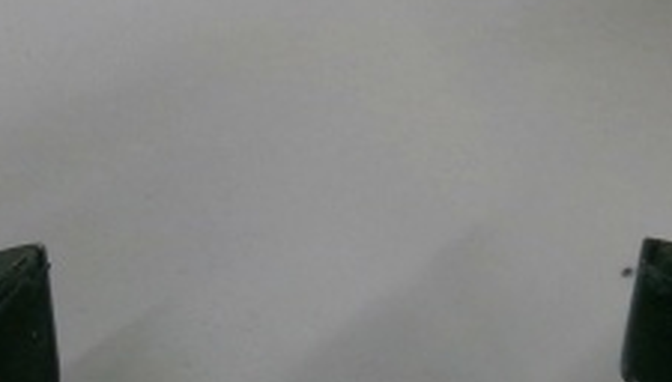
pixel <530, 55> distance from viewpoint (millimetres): 173
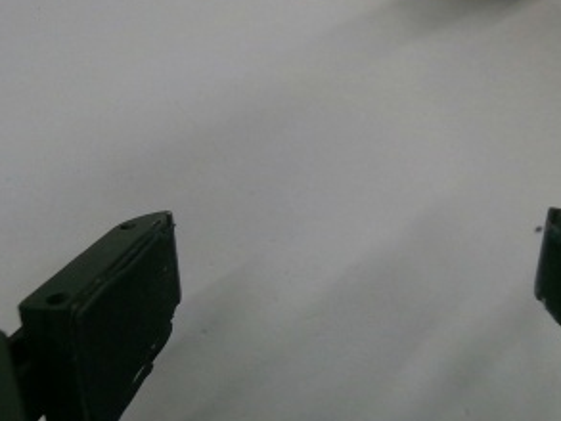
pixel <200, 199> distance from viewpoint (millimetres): 140
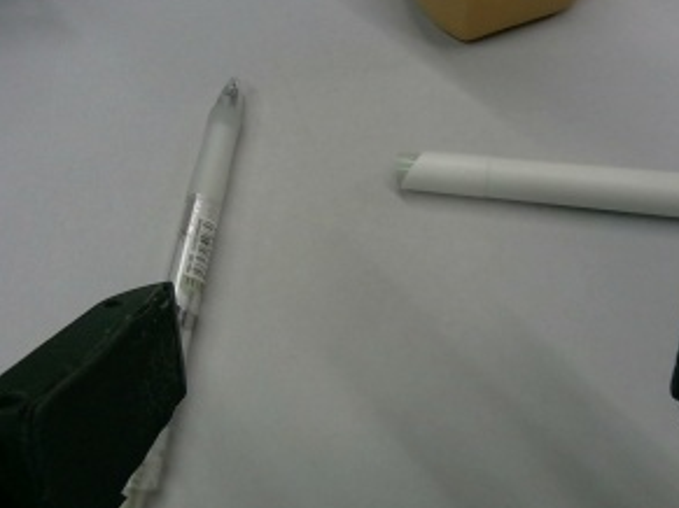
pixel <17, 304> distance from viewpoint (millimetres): 170
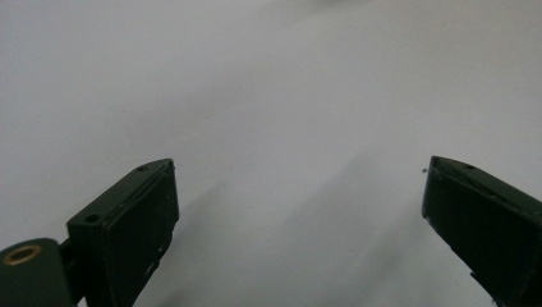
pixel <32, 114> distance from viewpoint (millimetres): 134
